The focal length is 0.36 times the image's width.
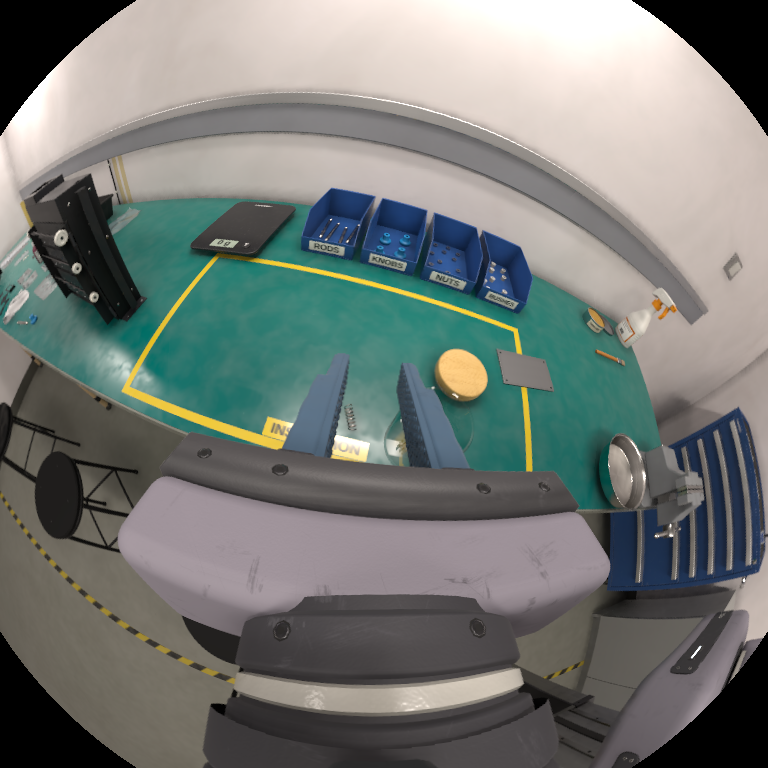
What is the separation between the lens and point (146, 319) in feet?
1.109

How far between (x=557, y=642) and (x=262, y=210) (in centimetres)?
207.5

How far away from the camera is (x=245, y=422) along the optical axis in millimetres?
307

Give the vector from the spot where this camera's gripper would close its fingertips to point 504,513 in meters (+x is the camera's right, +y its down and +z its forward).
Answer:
(0.041, 0.044, -0.143)

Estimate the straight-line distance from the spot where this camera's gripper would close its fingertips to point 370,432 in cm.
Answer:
14.7

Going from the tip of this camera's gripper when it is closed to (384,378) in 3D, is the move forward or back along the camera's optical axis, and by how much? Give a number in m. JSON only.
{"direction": "forward", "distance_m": 0.171}

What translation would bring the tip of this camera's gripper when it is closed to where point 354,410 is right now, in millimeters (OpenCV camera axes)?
(-30, 42, 139)

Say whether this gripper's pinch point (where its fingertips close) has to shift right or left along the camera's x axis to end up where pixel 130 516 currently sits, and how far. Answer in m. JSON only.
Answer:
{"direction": "left", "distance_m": 0.051}

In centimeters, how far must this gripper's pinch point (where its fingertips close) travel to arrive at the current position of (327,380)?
6.2

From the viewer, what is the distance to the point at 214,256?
17.08 inches

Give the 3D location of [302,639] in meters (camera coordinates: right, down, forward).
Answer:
(-0.012, 0.039, 0.028)

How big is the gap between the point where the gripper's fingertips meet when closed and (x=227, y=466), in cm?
15.1

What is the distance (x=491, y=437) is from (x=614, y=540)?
1.389m

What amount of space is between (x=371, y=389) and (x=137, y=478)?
1.169 meters

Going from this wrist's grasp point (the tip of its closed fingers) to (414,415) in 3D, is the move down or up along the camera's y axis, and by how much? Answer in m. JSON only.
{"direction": "down", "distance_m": 0.024}

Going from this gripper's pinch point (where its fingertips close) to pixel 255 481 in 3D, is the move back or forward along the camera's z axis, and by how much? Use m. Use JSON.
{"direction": "back", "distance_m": 0.146}

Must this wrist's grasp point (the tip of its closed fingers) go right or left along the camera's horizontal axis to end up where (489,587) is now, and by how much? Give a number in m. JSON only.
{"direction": "right", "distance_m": 0.030}

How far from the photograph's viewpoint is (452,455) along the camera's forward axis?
0.105m

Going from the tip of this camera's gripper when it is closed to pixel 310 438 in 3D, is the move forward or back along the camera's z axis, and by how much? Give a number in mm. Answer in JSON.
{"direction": "back", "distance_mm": 108}

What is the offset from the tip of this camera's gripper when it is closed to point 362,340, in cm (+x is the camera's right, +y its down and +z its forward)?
(-2.4, -5.6, 19.5)
